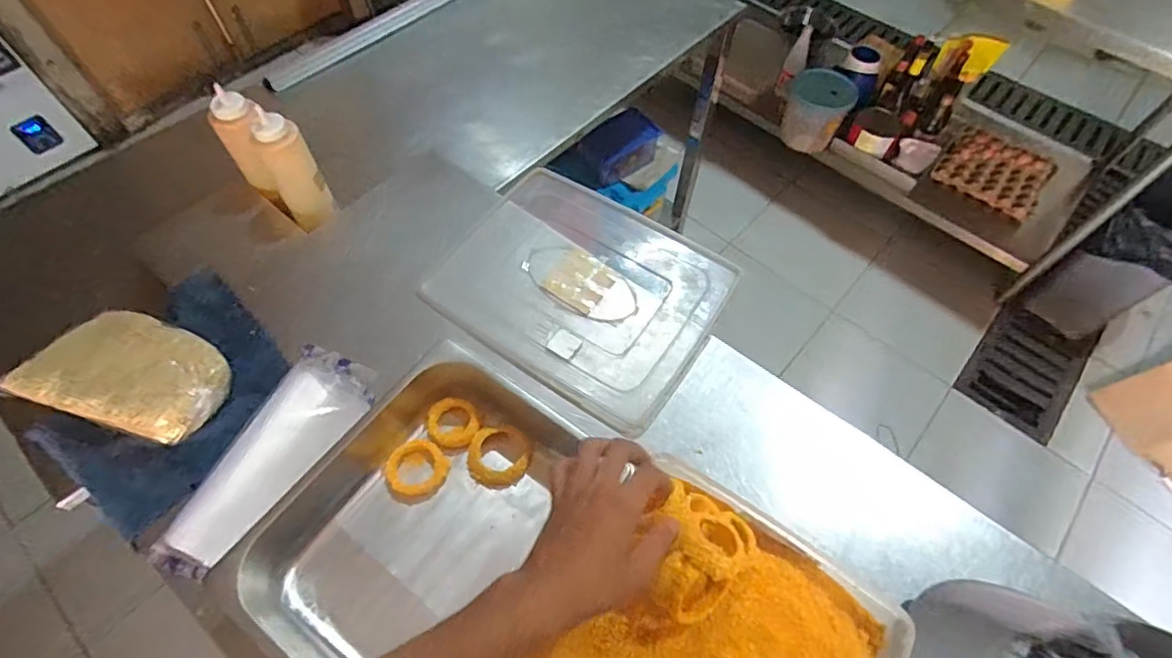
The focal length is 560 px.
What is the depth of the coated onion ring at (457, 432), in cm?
64.1
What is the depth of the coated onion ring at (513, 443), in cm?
63.0
